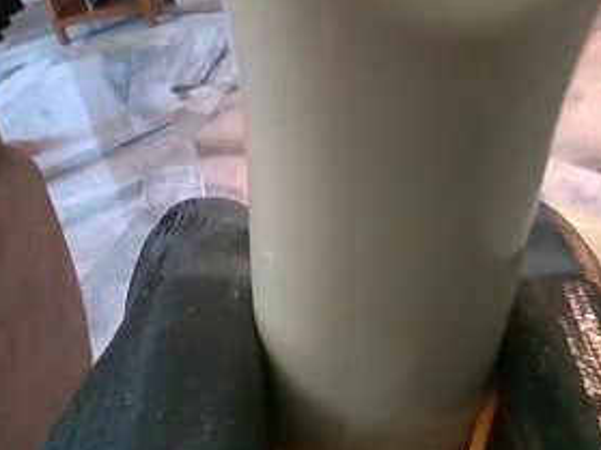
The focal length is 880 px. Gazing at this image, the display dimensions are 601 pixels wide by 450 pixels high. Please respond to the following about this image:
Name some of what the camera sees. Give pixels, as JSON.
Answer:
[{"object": "broom handle", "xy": [406, 130]}]

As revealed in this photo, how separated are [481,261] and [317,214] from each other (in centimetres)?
1.2

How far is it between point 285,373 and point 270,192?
1.5 cm

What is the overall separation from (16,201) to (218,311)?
3.147 ft

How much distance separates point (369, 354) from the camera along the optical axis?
6.6 cm

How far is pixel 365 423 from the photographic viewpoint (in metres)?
0.07

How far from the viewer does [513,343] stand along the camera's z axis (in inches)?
2.65

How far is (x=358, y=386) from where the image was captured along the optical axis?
68 millimetres

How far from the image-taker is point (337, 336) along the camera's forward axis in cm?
6.5

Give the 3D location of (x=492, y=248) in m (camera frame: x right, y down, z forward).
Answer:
(0.013, 0.002, 0.062)

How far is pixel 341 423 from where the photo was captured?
0.07 meters

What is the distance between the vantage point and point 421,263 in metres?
0.06

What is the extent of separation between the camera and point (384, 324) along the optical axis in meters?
0.06

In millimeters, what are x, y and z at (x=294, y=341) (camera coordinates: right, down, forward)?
(0, 9, 67)
